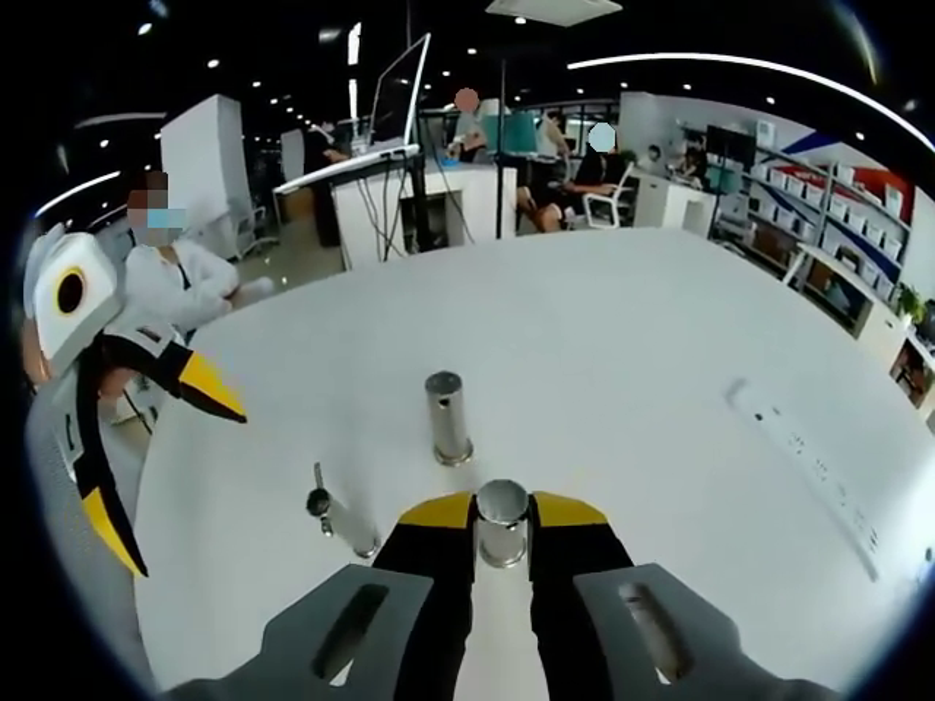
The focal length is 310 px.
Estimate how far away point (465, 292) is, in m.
0.370
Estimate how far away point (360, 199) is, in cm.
157.2
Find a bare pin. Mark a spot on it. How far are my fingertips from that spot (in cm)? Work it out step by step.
Where the fingertips would meet: at (496, 497), depth ≈ 12.5 cm
Bare pin: at (449, 416), depth ≈ 16.3 cm
Ahead = object depth − fingertip depth = 16.3 − 12.5 = 3.8 cm
Right of the fingertips ≈ -2.4 cm
Down from the fingertips ≈ -2.9 cm
Distance = √(ahead² + right² + down²) = √(3.8² + (-2.4)² + (-2.9)²) = 5.3 cm
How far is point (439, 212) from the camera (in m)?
2.077
